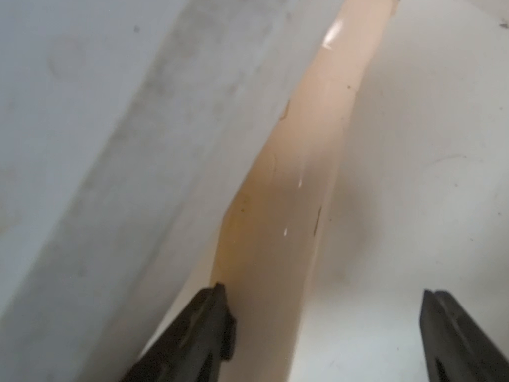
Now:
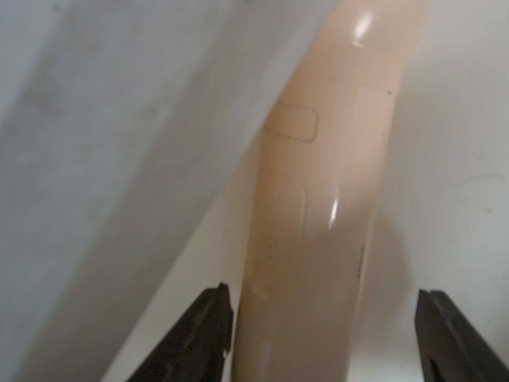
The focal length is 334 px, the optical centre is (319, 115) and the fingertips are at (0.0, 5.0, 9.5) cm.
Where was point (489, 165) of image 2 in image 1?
[453, 147]
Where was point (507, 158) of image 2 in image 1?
[467, 140]
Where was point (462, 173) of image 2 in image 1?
[431, 155]
